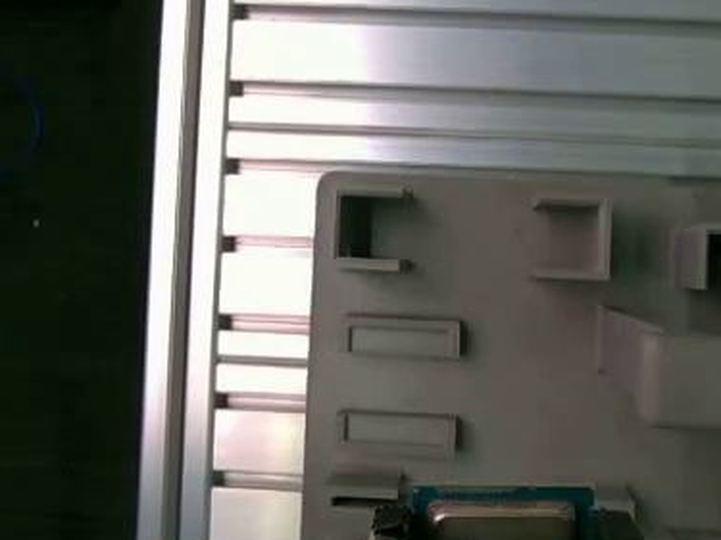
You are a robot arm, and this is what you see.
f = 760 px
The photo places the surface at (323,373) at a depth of 0.386m.
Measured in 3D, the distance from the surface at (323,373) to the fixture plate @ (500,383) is 0.088m.
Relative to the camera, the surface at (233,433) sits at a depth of 0.401m.
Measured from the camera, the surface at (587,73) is 0.370m away.
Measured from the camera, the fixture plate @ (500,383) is 0.373m away.
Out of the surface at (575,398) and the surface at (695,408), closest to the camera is the surface at (695,408).
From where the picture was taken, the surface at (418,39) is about 0.382m away.
